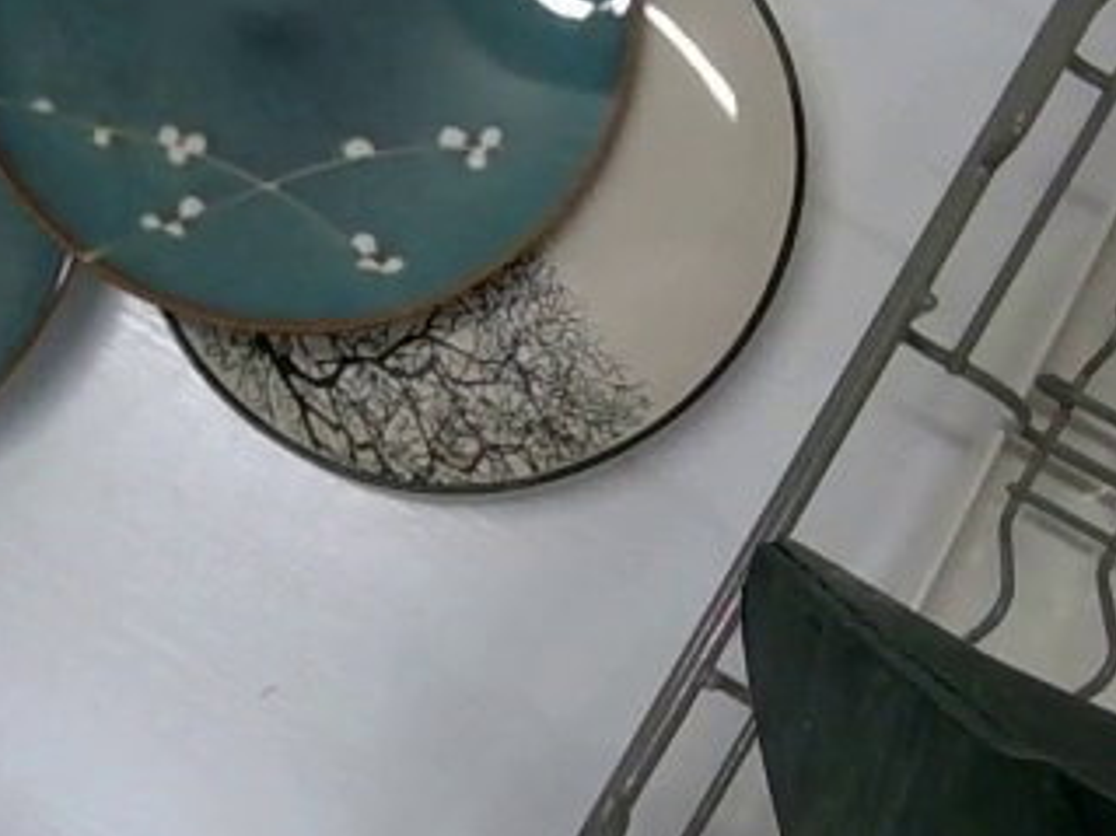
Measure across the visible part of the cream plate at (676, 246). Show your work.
Real size ≈ 20.6 cm
Edge pixels: (326, 468), (776, 22)
Size in pixels = sqrt((776 - 326)^2 + (468 - 22)^2) = 634 px
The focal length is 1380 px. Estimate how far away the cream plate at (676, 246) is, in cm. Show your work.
Distance from the camera = focal length * real size / size in pixels = 1380 * 20.6 / 634 = 44.8 cm
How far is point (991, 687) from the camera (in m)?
0.099
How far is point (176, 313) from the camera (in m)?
0.426
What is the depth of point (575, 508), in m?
0.440
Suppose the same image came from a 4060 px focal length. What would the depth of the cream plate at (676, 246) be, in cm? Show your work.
Distance from the camera = focal length * real size / size in pixels = 4060 * 20.6 / 634 = 131.9 cm
